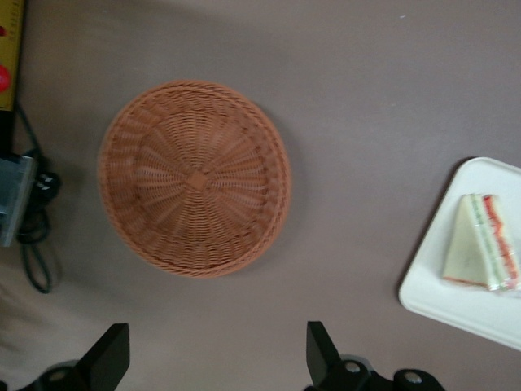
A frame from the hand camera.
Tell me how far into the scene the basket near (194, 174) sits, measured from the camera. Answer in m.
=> Somewhere near 0.507 metres.
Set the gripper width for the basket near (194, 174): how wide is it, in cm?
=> Probably around 28.8 centimetres.
